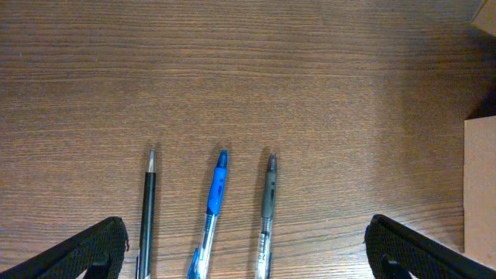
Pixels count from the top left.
After a vertical cut through the gripper's center, which piece, left or right, should I keep to get rid of the blue pen at <198, 267>?
right
Which side of the grey pen at <264, 259> is the black pen at <143, 260> on, right or left?
left
In a Ken Burns effect going from the grey pen at <264, 259> to the black pen at <143, 260>, does the view drift left or right?
left
If I add a logo on one half, which half keeps it off the part of the cardboard at <479, 167>, right or left?
left
